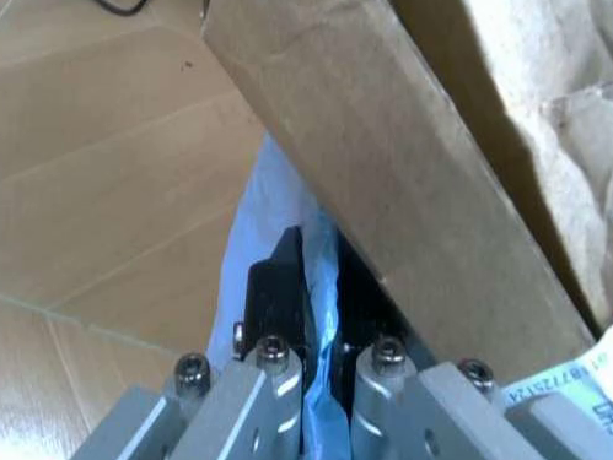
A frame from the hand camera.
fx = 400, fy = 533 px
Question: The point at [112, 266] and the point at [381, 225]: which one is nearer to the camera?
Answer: The point at [381, 225].

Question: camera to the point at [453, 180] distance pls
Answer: Around 96mm.

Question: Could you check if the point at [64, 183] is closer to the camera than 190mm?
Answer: No.

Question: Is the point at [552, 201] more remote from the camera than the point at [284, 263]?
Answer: No.

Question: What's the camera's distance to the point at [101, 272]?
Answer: Around 438mm.

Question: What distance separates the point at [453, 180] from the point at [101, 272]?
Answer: Around 438mm.

